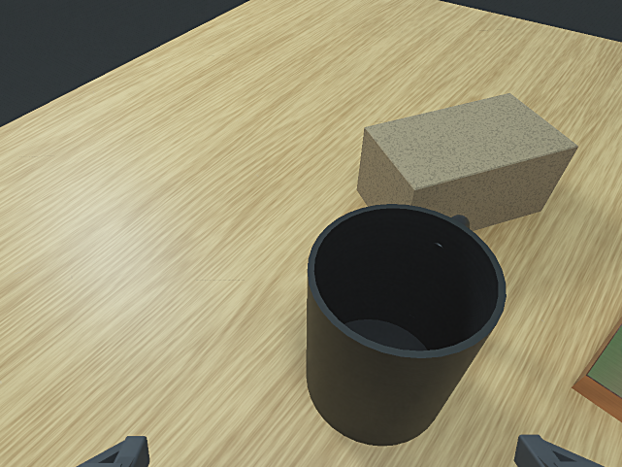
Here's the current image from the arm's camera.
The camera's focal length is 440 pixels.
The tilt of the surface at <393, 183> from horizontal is 90 degrees.
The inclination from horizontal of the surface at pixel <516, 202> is 90 degrees.
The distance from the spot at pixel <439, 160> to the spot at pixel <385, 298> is 10.5 centimetres.
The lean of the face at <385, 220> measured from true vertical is 0 degrees.
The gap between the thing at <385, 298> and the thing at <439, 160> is 4.1 centimetres.
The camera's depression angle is 47 degrees.
